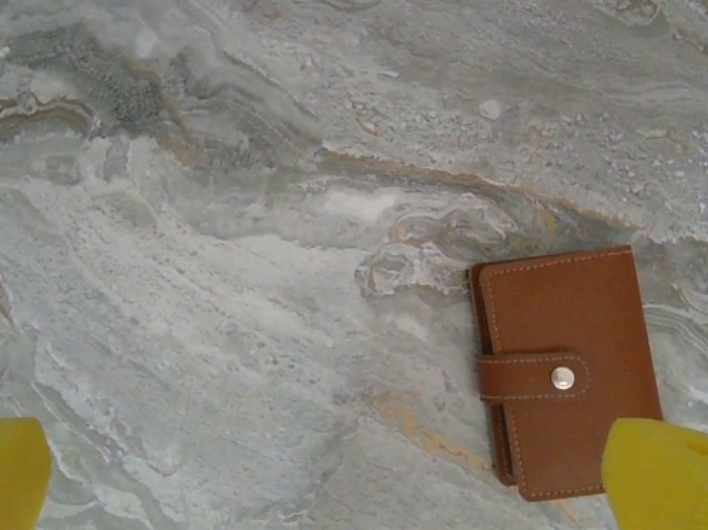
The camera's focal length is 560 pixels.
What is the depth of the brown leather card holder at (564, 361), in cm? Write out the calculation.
Real size ~ 10.6 cm
Opposite edges: (552, 255), (582, 495)
Size in the image = sqrt((582 - 552)**2 + (495 - 255)**2) = 242 px
Depth = focal length * real size / size in the image = 560 * 10.6 / 242 = 24.5 cm
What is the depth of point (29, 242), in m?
0.274
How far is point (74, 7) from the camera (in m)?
0.285
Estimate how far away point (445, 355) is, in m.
0.269
